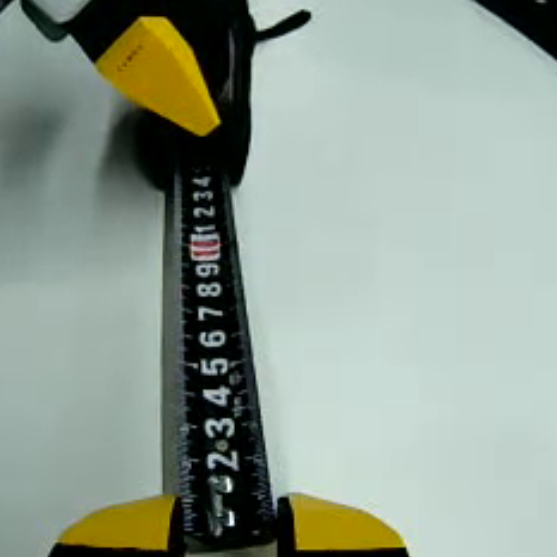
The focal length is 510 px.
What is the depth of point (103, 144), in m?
0.253
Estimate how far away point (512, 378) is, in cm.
16.0
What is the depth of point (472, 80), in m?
0.330
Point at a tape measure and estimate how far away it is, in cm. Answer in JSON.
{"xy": [218, 481], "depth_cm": 11.5}
